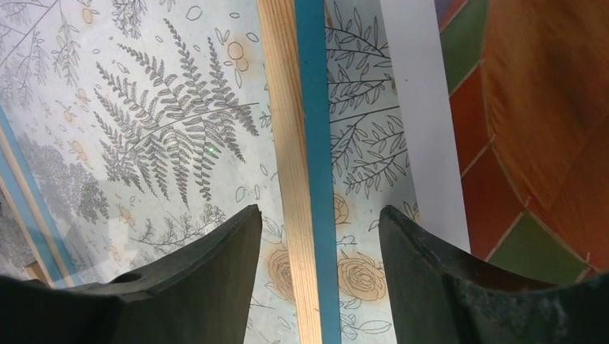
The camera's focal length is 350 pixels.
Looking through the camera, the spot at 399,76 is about 12.0 cm away.
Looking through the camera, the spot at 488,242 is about 12.6 cm away.
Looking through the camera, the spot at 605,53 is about 8.8 cm away.
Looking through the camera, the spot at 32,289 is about 3.9 cm away.
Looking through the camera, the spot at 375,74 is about 12.7 cm away.
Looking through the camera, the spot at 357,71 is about 13.1 cm away.
